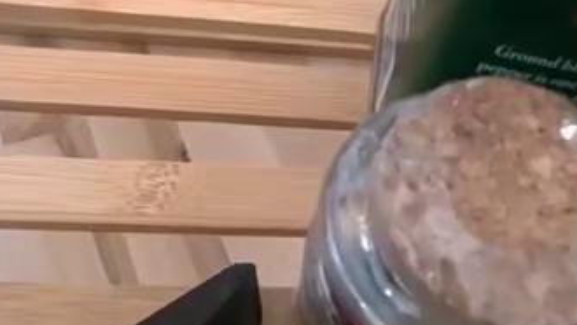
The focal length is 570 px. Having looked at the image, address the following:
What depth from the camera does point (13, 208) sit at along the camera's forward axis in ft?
0.376

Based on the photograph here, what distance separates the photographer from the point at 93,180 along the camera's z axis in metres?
0.120

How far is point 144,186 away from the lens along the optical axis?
0.398 ft

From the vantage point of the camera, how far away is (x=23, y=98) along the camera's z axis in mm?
131

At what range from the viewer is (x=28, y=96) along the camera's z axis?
0.430 ft

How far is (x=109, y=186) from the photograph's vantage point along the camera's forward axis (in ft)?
0.394

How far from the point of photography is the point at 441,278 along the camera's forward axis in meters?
0.060

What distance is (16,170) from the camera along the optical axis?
0.390 ft

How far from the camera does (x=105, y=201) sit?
11.8 cm
